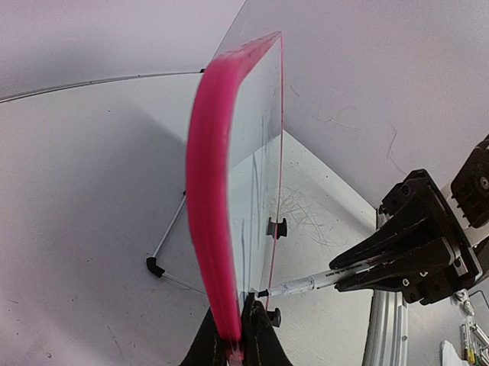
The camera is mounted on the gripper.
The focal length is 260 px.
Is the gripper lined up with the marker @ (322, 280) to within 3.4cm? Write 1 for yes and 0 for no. 0
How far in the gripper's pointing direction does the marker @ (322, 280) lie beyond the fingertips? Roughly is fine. About 4cm along the axis.
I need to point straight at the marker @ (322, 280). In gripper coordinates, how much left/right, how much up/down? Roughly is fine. It's 5cm to the right and 3cm down in the gripper's frame.
